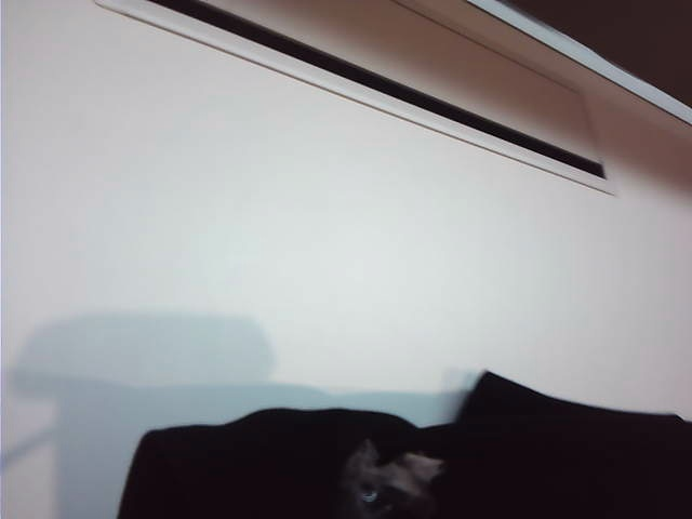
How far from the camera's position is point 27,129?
191 millimetres

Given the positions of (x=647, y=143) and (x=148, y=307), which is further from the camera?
(x=647, y=143)

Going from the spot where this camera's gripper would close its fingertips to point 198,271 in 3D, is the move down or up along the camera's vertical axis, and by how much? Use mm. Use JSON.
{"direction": "up", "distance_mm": 33}

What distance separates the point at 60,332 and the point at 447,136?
251 millimetres

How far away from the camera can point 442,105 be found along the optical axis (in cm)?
34.0

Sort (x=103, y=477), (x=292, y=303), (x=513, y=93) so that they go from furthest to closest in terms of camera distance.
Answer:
(x=513, y=93)
(x=292, y=303)
(x=103, y=477)

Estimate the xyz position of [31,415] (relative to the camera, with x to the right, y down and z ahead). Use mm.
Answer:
(-103, 49, 157)

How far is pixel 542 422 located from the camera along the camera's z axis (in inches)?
10.02

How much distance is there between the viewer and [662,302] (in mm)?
384

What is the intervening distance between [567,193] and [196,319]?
0.985ft

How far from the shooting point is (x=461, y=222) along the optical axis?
0.986ft

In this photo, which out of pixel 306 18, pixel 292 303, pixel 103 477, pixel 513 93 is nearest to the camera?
pixel 103 477

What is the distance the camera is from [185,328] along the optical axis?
19.1 centimetres

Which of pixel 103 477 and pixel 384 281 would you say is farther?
pixel 384 281

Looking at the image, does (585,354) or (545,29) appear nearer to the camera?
(585,354)

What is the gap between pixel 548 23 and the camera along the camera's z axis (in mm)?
438

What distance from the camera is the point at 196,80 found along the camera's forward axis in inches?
9.49

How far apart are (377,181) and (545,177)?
0.528 feet

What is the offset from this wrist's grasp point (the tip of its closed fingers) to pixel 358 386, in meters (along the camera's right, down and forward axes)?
(0.011, 0.018, 0.123)

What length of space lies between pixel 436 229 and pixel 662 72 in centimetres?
36.7

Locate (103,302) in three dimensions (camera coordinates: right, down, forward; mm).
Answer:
(-92, 15, 181)

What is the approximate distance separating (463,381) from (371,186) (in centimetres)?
11.5

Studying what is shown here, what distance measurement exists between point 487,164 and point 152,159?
0.720 ft

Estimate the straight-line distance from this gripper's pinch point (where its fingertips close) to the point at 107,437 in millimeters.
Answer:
104

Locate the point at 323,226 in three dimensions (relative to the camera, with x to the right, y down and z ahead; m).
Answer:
(-0.016, -0.017, 0.246)

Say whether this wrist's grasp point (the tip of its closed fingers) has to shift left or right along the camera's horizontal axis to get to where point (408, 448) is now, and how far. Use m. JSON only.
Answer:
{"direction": "right", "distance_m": 0.030}

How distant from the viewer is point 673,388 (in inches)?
13.46
